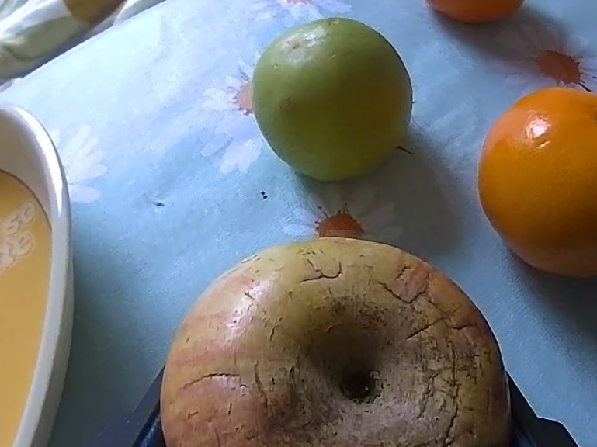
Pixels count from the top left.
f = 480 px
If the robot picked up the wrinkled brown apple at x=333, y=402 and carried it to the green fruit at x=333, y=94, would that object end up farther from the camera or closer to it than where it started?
Farther.
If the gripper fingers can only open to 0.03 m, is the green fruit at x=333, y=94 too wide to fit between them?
Yes.
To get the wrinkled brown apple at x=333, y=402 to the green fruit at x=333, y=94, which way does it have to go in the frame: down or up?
Up.
